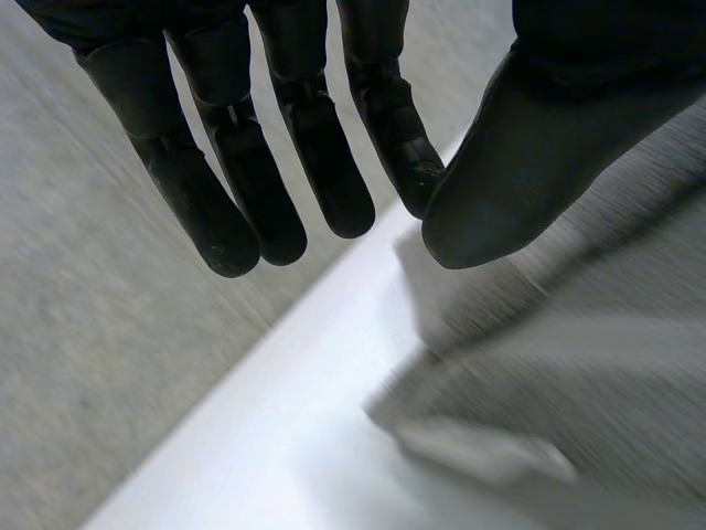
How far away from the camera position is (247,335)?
587 millimetres

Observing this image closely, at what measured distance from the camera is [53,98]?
495 millimetres

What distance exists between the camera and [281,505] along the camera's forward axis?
29.2 cm

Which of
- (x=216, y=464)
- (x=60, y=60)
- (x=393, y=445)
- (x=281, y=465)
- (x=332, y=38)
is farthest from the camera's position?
(x=332, y=38)

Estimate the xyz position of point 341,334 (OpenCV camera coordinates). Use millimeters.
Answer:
(-13, 67, 444)

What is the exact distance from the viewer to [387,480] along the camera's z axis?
24.8cm

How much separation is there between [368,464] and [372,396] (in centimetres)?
6.0

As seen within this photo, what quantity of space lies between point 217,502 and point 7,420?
284mm

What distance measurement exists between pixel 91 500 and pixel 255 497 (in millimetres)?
297

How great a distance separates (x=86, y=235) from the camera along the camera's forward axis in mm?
502

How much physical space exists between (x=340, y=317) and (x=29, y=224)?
36.0cm

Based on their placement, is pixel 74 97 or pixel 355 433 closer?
pixel 355 433

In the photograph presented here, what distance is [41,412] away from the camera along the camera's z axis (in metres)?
0.470

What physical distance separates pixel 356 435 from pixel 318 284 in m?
0.350

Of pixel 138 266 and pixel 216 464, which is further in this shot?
pixel 138 266

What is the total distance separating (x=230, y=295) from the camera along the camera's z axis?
1.900ft

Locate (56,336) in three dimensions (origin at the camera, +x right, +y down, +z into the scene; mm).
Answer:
(-334, 76, 481)

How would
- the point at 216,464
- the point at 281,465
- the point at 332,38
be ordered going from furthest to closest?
the point at 332,38, the point at 216,464, the point at 281,465

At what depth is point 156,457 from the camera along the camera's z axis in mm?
503

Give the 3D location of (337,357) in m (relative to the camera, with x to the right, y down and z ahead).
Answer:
(-0.016, 0.084, 0.411)

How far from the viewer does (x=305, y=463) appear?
31.2cm

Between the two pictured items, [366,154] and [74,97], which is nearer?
[74,97]

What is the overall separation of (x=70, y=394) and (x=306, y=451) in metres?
0.327
